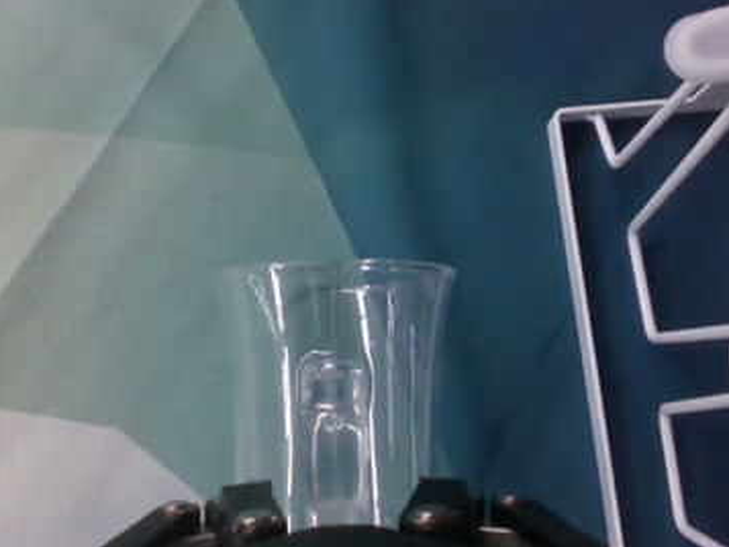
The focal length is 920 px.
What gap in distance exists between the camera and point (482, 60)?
1.320 feet

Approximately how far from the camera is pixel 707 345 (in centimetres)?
38.0

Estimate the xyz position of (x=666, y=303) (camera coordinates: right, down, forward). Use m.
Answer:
(0.125, 0.012, 0.382)

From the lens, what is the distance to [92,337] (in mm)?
381

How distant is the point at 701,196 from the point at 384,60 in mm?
147

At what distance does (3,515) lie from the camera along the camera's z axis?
36.8 centimetres

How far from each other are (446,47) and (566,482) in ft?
0.625

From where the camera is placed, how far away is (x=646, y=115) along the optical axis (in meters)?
0.396

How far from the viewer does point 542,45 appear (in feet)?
1.324

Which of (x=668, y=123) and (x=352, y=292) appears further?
(x=668, y=123)

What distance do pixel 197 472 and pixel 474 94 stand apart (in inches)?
7.75

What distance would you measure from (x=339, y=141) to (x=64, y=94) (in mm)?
122

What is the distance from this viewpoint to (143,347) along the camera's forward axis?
0.381m

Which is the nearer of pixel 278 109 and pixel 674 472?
pixel 674 472

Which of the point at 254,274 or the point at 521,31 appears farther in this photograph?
the point at 521,31

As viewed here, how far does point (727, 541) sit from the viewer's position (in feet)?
1.202

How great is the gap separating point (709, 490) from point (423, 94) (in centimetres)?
19.9

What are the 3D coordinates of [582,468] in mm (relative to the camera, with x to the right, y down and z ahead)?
(87, 78, 373)

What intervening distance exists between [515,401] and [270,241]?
0.396 ft

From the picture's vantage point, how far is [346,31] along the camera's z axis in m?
0.404

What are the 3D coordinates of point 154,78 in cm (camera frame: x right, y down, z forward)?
(-9.2, -8.5, 40.0)
